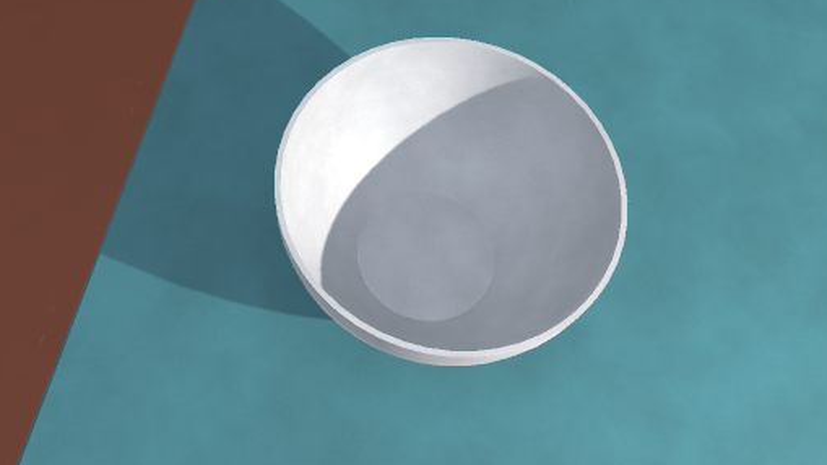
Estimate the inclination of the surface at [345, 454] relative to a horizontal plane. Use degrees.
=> 0
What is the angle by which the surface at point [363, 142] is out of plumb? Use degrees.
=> 34
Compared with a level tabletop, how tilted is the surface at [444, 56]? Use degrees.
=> 83
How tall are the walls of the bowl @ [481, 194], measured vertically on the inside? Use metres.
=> 0.07
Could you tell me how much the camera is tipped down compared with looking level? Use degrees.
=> 64
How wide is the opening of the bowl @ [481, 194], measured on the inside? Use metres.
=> 0.14
